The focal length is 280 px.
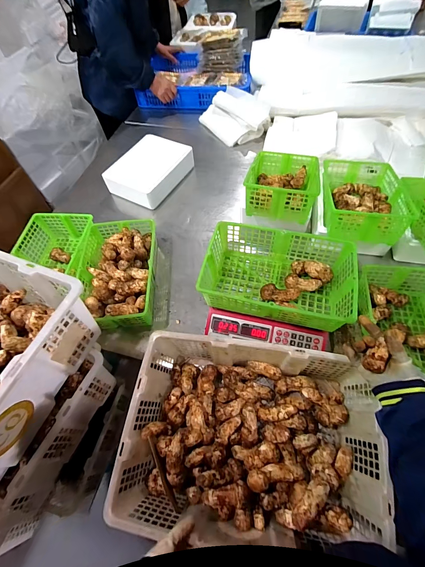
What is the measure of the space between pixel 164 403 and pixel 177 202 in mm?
739

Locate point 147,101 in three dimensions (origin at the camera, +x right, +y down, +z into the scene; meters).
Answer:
(-0.329, -0.925, 1.402)

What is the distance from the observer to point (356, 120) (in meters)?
1.121

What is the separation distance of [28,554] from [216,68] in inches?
90.82

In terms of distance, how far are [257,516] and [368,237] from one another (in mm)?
713

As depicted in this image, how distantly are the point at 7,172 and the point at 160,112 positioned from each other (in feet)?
3.341

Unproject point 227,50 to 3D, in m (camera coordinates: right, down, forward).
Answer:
(0.075, -1.139, 1.344)

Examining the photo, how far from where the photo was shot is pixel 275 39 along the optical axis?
52.15 inches

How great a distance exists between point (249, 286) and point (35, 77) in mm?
1962

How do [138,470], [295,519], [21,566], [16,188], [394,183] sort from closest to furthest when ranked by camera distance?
1. [295,519]
2. [138,470]
3. [394,183]
4. [21,566]
5. [16,188]

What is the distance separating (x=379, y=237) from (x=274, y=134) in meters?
0.664

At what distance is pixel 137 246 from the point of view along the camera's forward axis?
0.800 meters

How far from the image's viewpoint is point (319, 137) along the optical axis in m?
1.093

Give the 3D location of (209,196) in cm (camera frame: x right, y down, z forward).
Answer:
(-1.2, -33.8, 106.6)

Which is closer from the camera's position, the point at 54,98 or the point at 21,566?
the point at 21,566

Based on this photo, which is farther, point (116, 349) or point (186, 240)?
point (186, 240)

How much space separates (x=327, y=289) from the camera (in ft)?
2.305

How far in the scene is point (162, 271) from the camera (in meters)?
0.907

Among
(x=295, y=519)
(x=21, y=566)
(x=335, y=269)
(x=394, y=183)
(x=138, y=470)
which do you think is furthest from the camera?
(x=21, y=566)

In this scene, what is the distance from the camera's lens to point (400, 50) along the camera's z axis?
114.8 centimetres

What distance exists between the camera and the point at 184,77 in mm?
1420

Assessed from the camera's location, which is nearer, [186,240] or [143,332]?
[143,332]

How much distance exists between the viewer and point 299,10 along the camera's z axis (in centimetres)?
187.6
